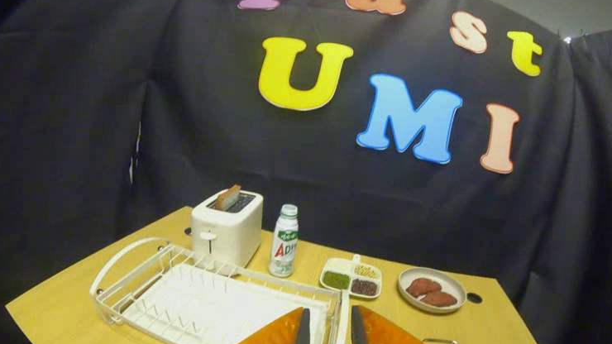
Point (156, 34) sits 90.6 centimeters from the camera.
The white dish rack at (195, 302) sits 43.6 centimeters from the camera.
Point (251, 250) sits 64.7 centimeters from the camera.
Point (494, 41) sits 83.0 centimeters from the camera.
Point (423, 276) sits 65.0 centimeters from the camera.
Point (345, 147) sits 95.2 centimeters from the camera.
